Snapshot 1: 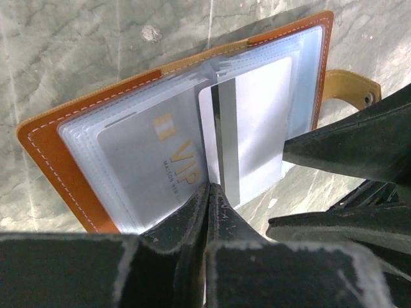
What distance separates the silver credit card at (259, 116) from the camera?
14.4 centimeters
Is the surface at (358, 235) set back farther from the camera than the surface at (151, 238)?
yes
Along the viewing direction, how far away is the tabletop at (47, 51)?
9.8 centimeters
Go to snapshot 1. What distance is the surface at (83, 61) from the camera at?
10.4 centimeters
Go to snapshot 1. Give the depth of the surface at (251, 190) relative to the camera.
17.4 centimeters
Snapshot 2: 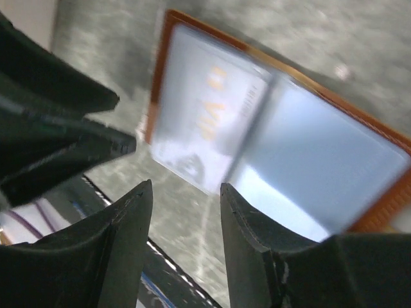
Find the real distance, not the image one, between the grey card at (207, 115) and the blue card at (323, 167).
6.9 centimeters
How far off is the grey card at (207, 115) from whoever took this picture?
16.4 centimeters
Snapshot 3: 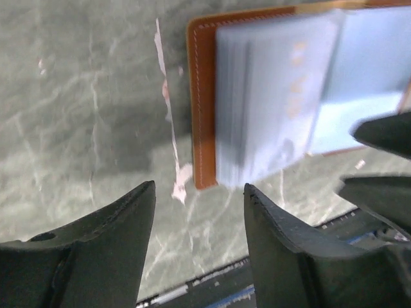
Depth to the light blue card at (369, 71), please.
16.4 centimeters
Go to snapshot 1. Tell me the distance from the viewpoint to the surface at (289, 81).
14.4 centimeters
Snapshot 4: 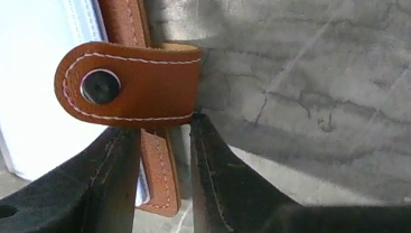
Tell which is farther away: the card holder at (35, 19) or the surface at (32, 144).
the surface at (32, 144)
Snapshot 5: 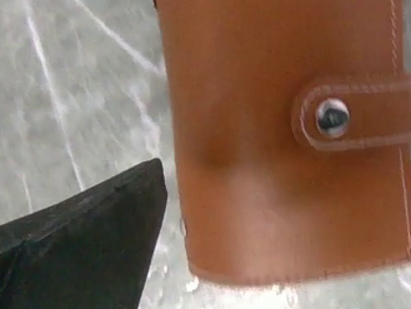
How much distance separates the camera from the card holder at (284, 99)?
14.8 centimeters
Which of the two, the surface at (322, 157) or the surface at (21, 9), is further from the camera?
the surface at (21, 9)
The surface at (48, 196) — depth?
20.3 centimeters
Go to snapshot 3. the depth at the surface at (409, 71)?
18.2 centimeters
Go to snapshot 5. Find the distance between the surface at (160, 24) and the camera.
16.7 centimeters
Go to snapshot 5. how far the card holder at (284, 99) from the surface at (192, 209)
4.7 centimeters
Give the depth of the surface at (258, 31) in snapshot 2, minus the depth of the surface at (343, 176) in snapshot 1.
-12.6 centimeters
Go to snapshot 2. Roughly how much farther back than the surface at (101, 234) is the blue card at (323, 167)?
5.7 centimeters
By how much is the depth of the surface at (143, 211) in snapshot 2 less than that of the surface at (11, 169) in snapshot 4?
7.7 centimeters
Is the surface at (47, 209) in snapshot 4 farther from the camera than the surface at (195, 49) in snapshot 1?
no
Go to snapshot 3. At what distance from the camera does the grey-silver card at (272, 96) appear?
14.1 centimeters
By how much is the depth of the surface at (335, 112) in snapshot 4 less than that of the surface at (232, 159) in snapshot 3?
3.0 centimeters
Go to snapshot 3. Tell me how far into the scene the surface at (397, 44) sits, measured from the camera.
16.2 centimeters
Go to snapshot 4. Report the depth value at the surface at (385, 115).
12.6 centimeters
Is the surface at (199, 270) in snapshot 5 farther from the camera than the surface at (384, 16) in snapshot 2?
yes
